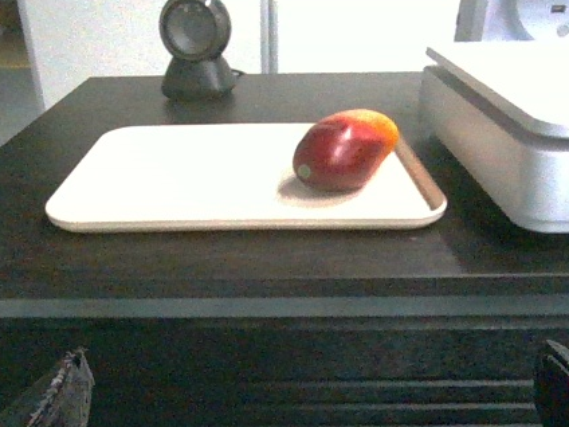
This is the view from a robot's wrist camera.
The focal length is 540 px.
**How far is it from the point at [383, 325] over to the point at [342, 371]? In centimeters, please. Roughly is fine.**
4 cm

**From this vantage point, how far off is the point at [458, 416]? In centimeters, please. Roughly is fine.**
38 cm

**Estimate the camera's range to the point at [342, 371]. In centimeters, please. Roughly is fine.**
36 cm

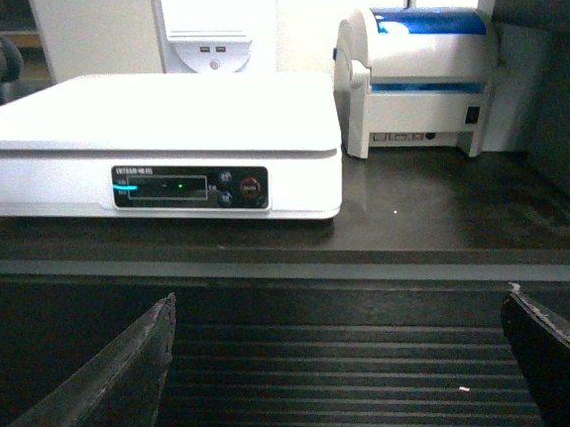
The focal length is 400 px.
**How far is it from the point at [394, 336] over to the point at [326, 421]? In centimeters, please. Roughly is fine.**
13 cm

**From this vantage point, how far off is the point at [30, 230]? In centimeters, please. Roughly is fine.**
37 cm

**Estimate the camera's range to the point at [326, 421]. In centimeters, please. Roughly is fine.**
42 cm

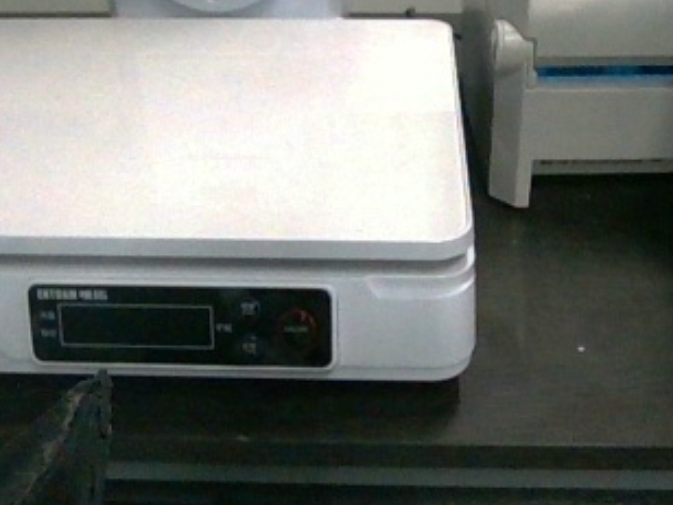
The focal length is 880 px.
**How far is it from the point at [650, 81] over to the point at [75, 403]? In centimeters, please. Roughly is fine.**
47 cm

**From this vantage point, how far off is the point at [361, 466]? In centimeters, please. Roughly is fine.**
39 cm

**Estimate the camera's range to the point at [237, 366]. In centimeters, please. Roughly is fine.**
39 cm

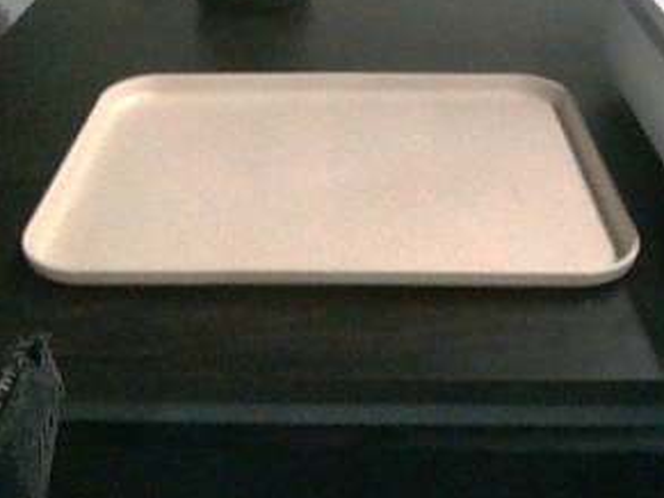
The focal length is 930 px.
**How far is it from the point at [434, 165] over to the point at [475, 336]? In centimeters, please. Roughly is fine.**
14 cm

**From this vantage point, how far off is the point at [375, 288]? In centimeters, please. Roughly is fine.**
44 cm

**Estimate the camera's range to the point at [475, 336]. In centimeters, please. Roughly is fine.**
41 cm

